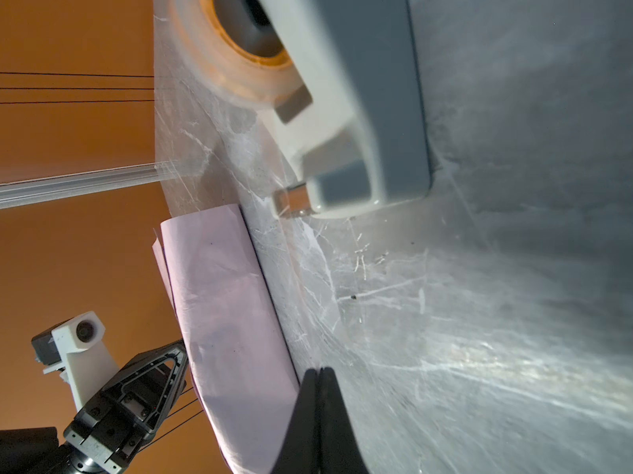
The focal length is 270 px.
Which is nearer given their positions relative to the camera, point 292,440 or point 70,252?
point 292,440

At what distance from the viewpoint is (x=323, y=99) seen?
82mm

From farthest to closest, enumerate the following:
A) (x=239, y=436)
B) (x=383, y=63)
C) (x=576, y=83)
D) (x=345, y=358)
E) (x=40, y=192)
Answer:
1. (x=40, y=192)
2. (x=239, y=436)
3. (x=345, y=358)
4. (x=383, y=63)
5. (x=576, y=83)

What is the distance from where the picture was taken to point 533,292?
8.0 cm

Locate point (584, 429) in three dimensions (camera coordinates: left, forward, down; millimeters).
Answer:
(-79, 79, 53)

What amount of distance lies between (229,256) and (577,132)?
0.239 meters

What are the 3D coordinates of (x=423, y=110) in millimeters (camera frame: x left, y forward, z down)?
(-37, 91, -41)

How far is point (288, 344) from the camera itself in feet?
0.872

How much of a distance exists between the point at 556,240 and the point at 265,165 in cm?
17.4

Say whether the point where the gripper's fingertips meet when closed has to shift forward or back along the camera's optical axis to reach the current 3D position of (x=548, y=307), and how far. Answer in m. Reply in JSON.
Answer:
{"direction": "back", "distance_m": 0.018}

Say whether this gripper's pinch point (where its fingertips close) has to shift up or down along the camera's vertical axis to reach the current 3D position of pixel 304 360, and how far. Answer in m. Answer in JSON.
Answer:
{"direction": "down", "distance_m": 0.056}

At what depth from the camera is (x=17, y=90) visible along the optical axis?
1.368 feet

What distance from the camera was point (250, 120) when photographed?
0.666 ft

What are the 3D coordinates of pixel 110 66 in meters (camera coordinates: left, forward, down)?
(0.336, 0.432, -0.262)

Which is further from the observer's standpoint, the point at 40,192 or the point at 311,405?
the point at 40,192

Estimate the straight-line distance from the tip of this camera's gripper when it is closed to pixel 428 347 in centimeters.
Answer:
5.5

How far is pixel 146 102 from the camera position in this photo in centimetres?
54.3

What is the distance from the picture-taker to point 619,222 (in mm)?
61

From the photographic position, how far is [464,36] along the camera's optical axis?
0.075m

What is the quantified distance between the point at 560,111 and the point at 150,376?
36.4cm

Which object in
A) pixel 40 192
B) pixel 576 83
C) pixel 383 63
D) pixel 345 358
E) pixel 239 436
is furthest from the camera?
pixel 40 192

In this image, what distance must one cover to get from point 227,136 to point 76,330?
23.7 cm

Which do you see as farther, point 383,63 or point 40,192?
point 40,192

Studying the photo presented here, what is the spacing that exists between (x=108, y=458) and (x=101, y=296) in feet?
2.021

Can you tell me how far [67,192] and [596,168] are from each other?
3.256 feet

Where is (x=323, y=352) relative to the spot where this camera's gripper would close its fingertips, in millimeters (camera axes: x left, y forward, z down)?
(-5, 111, 35)

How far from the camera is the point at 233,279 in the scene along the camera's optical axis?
0.249 m
